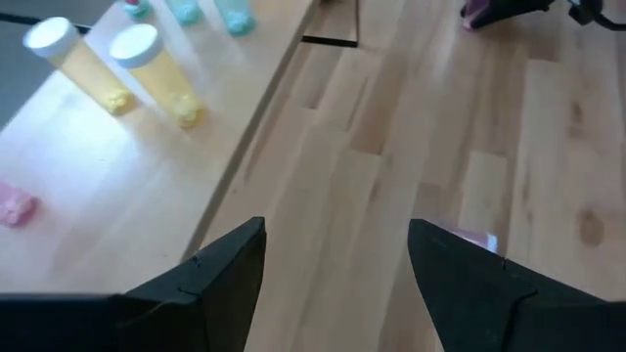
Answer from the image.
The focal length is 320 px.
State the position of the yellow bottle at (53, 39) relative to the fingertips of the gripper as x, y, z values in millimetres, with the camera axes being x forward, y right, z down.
70, -160, -99
